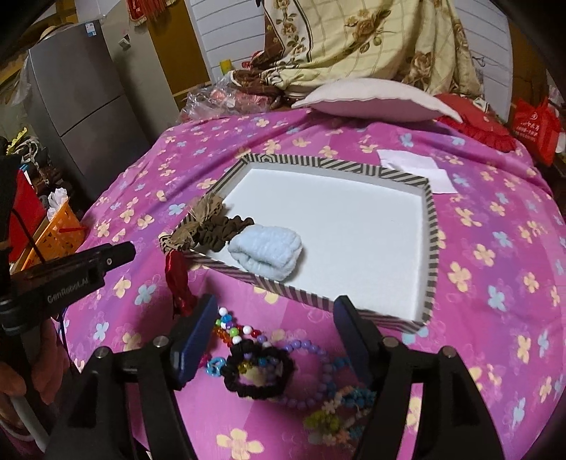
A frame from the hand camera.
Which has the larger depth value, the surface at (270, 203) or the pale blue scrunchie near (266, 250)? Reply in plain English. The surface at (270, 203) lies farther out.
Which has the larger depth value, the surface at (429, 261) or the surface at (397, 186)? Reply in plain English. The surface at (397, 186) lies farther out.
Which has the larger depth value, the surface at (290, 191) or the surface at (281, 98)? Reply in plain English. The surface at (281, 98) lies farther out.
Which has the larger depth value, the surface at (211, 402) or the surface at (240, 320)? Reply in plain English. The surface at (240, 320) lies farther out.
